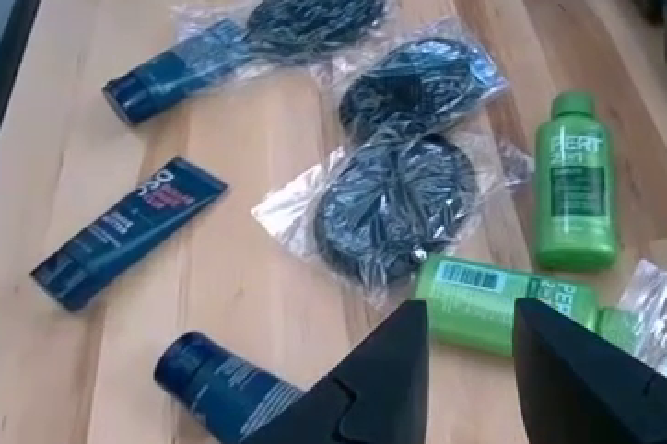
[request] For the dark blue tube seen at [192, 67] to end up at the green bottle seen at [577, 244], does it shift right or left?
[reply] Right
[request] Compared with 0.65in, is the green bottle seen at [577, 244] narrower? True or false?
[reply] False
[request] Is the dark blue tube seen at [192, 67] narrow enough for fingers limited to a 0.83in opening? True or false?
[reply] False
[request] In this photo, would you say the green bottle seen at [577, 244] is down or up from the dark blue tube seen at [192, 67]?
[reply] Down
